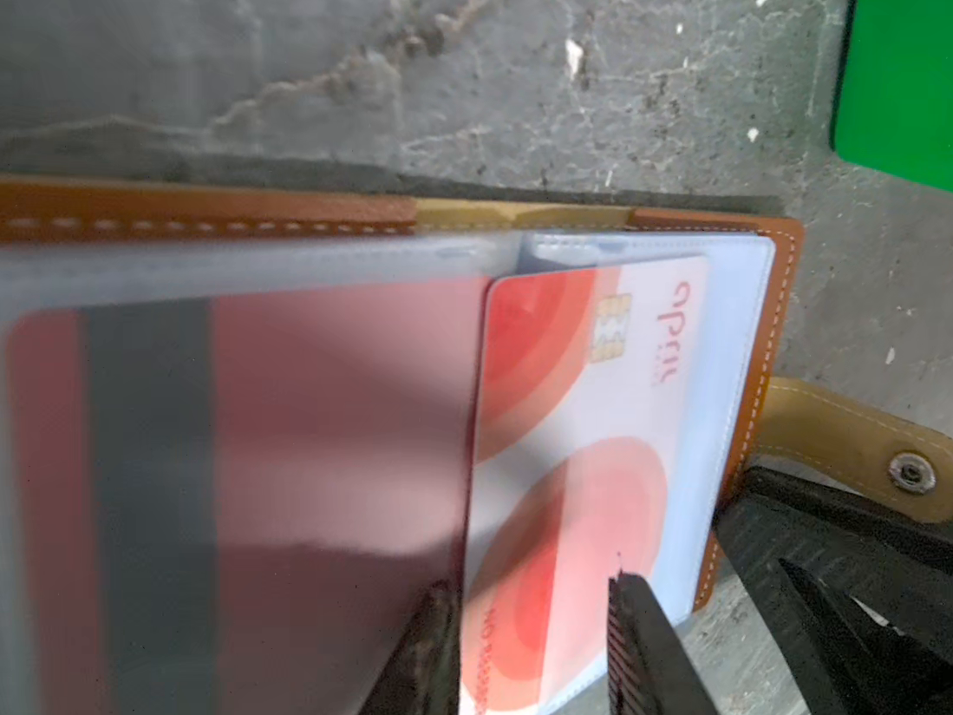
Prompt: Which one's closer to the fingers, the pale card at (x=572, y=514) or the red card at (x=247, y=469)?
Response: Comparing the pale card at (x=572, y=514) with the red card at (x=247, y=469), the fingertips are nearer to the pale card.

Prompt: Which way is the green tray at (x=949, y=20) from the gripper, left or right?
Response: Measured against the claw, the green tray at (x=949, y=20) lies right.

Prompt: would 3 cm of forward travel leave the gripper short of the green tray at (x=949, y=20)
Write 1 for yes and 0 for no.
Response: 1

Prompt: For the gripper to line up with the green tray at (x=949, y=20), what vertical move in the gripper frame is needed? (Unit: cm)
Response: In the wrist camera image, the vertical offset of the green tray at (x=949, y=20) from the gripper's pointing line is 8.0 cm up.

